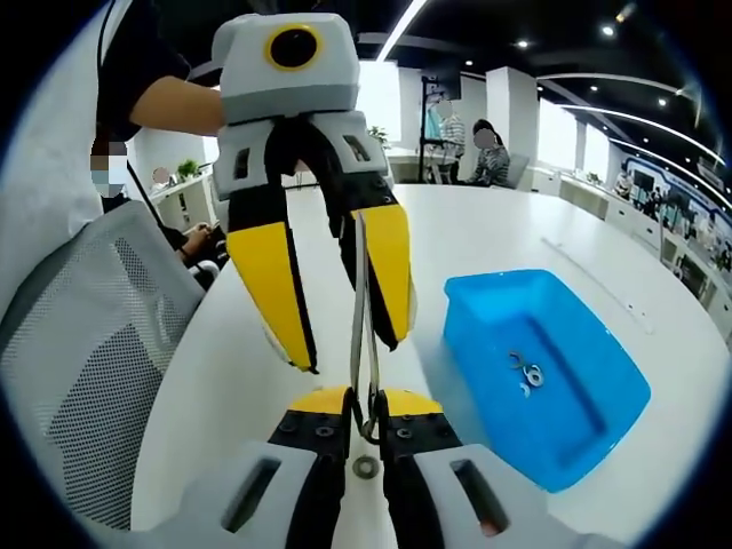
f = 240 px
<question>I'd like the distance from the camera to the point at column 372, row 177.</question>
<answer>9.7 cm</answer>
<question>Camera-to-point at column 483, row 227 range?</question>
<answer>42.2 cm</answer>
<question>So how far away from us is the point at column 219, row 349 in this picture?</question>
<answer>18.5 cm</answer>
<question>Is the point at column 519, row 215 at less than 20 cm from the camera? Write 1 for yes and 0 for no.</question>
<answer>0</answer>
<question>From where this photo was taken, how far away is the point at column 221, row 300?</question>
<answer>24.6 cm</answer>
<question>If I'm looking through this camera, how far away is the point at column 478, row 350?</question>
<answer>14.0 cm</answer>
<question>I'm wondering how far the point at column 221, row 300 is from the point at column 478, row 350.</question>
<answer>26.7 cm</answer>
